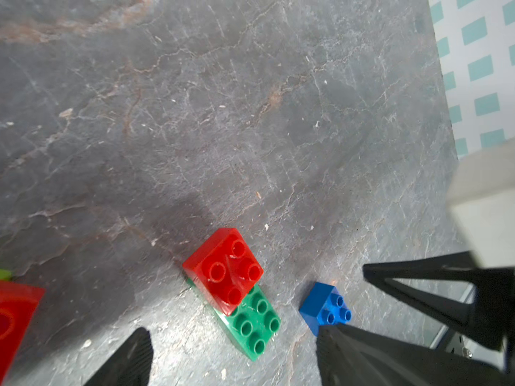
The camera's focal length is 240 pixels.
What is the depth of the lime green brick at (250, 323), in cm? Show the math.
Real size ≈ 3.4 cm
Endpoints: (229, 337), (273, 309)
Apparent size = √((273 − 229)² + (337 − 309)²) = 52 px
Depth = focal length × real size ÷ apparent size = 240 × 3.4 ÷ 52 = 15.7 cm
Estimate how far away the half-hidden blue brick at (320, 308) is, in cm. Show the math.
Real size ≈ 3.5 cm
Endpoints: (304, 319), (341, 296)
Apparent size = √((341 − 304)² + (319 − 296)²) = 44 px
Depth = focal length × real size ÷ apparent size = 240 × 3.5 ÷ 44 = 19.1 cm
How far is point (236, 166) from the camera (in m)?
0.179
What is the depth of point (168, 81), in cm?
15.6
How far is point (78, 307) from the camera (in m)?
0.122
